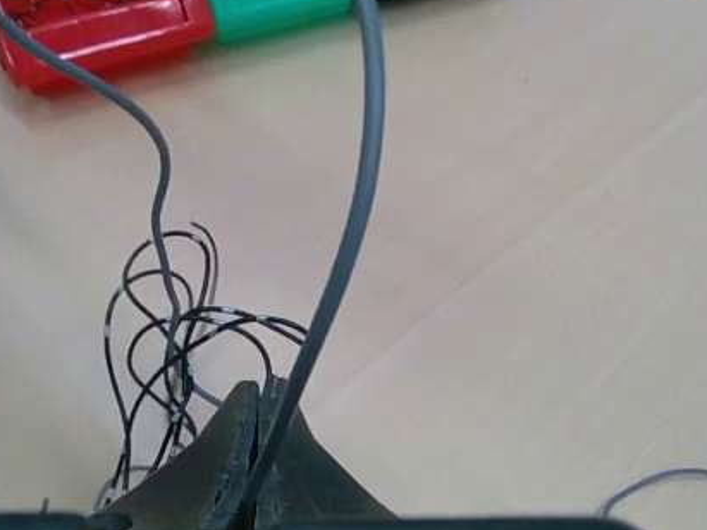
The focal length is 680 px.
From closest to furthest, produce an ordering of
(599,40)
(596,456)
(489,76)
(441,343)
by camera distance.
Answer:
(596,456) → (441,343) → (489,76) → (599,40)

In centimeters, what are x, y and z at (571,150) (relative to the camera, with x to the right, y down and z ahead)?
(12.3, -6.4, 40.3)

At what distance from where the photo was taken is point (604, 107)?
432mm

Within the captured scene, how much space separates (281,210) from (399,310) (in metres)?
0.083

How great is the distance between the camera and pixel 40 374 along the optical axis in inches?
10.68

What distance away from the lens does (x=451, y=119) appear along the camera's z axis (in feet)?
1.351

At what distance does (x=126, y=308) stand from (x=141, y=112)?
0.138m

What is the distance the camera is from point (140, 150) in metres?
0.369

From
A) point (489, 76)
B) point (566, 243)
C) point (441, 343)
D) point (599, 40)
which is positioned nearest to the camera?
point (441, 343)

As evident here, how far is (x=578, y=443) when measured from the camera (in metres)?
0.277

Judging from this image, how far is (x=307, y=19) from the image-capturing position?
1.496ft

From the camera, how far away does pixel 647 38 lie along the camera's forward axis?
0.490 meters

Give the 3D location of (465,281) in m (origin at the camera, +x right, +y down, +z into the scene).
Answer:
(0.052, 0.008, 0.329)

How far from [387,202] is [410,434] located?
0.133 meters

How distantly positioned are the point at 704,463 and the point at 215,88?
0.319 metres

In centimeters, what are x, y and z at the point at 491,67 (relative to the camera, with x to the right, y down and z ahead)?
(8.7, -12.5, 45.1)

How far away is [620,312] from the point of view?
1.067 ft

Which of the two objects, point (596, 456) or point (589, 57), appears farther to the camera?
point (589, 57)

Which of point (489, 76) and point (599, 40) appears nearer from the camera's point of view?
point (489, 76)

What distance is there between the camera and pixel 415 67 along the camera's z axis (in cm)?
44.4

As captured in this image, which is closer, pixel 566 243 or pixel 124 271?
pixel 124 271

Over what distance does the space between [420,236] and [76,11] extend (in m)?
0.291
